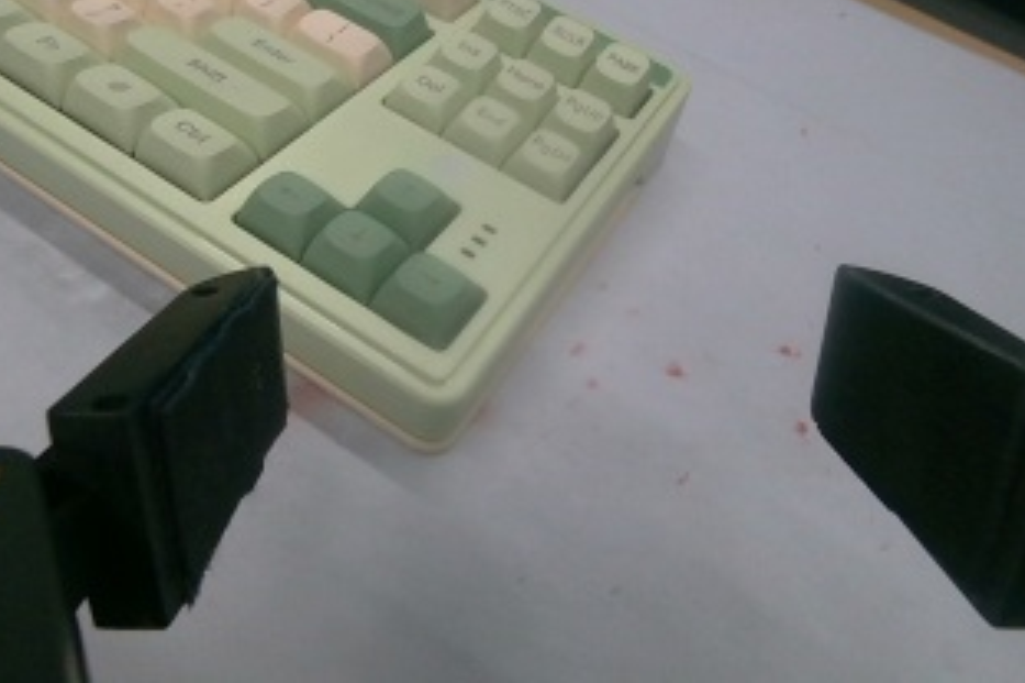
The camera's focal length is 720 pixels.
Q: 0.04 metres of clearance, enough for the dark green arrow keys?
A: Yep.
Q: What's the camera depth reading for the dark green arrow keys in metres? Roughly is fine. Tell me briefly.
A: Around 0.16 metres.
